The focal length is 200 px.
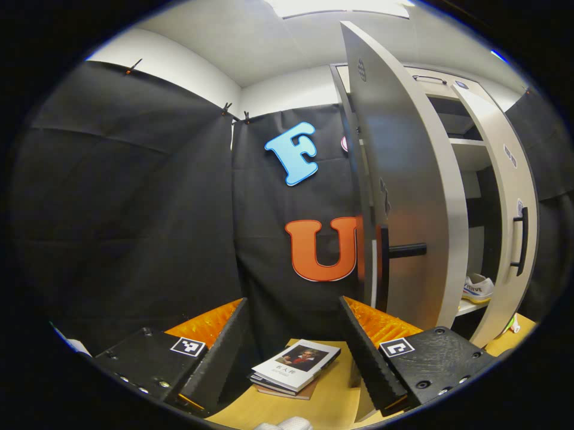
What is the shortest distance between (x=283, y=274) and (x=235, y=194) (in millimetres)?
467

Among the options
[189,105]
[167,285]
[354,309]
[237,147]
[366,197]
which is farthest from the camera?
[237,147]

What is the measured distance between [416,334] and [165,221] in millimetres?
674

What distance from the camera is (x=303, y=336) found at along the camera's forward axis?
76.3 centimetres

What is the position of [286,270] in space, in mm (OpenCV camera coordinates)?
(-4, 273, 800)

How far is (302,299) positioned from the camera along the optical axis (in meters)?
0.78

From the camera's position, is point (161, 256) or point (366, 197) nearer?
point (366, 197)

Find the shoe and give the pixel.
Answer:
[478, 288]

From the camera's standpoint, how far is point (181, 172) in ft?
2.02

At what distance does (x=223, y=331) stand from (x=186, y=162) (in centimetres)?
72.1

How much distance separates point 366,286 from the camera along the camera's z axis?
29.3cm

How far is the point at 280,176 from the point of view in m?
0.86

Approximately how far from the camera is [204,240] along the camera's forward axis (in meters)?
0.67

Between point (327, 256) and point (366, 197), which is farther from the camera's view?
point (327, 256)

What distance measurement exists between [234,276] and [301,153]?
27.37 inches

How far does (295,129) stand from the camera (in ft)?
2.79

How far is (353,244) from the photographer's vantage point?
0.75 m

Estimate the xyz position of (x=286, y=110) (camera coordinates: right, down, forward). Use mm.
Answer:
(-12, -634, 878)
